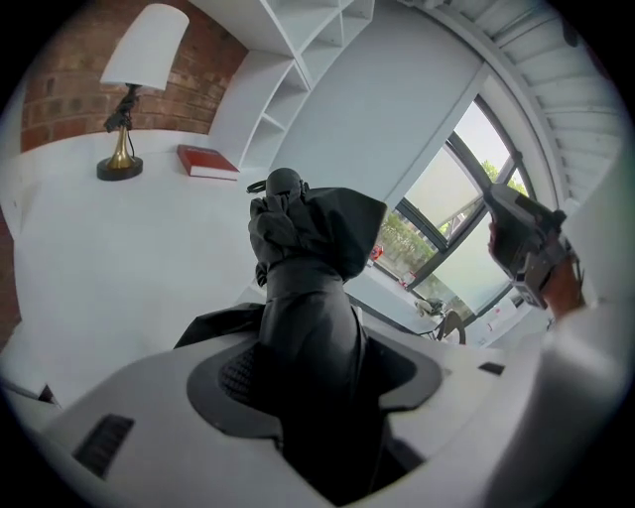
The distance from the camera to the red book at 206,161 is 38.7 centimetres.
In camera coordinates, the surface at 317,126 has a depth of 85.6 centimetres.
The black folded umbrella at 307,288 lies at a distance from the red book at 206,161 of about 57.7 centimetres.
